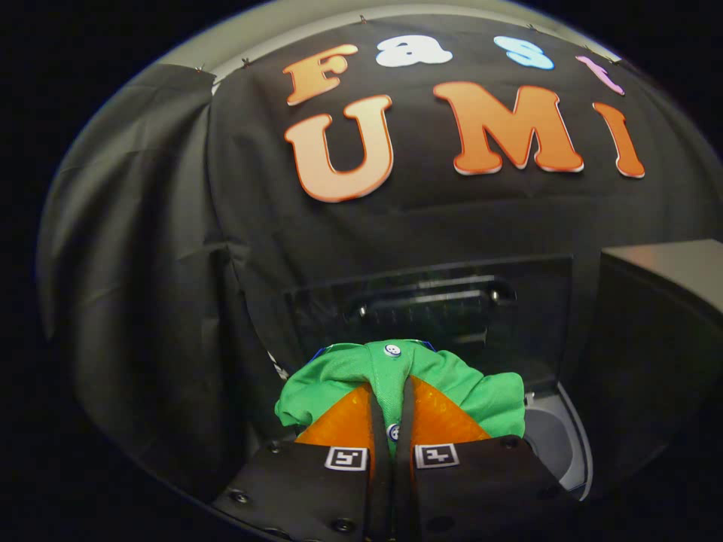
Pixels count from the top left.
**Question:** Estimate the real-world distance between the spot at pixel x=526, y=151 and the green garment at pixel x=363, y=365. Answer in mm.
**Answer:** 666mm

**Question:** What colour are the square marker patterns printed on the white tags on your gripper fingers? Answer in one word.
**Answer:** Black

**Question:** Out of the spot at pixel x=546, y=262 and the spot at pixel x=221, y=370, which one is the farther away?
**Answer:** The spot at pixel x=221, y=370

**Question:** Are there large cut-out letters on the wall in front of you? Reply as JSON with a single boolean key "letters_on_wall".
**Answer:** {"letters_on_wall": true}

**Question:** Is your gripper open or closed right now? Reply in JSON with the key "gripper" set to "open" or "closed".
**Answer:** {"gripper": "closed"}

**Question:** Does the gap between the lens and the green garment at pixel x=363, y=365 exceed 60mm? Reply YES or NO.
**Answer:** YES

